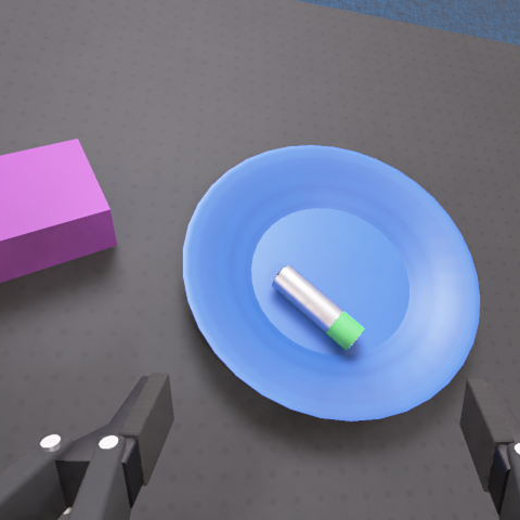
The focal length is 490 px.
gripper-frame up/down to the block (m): up 0.042
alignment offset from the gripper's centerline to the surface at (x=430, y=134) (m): right 0.077, up 0.052
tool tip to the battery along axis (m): 0.081
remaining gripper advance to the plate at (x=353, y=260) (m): 0.122
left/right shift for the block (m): left 0.121
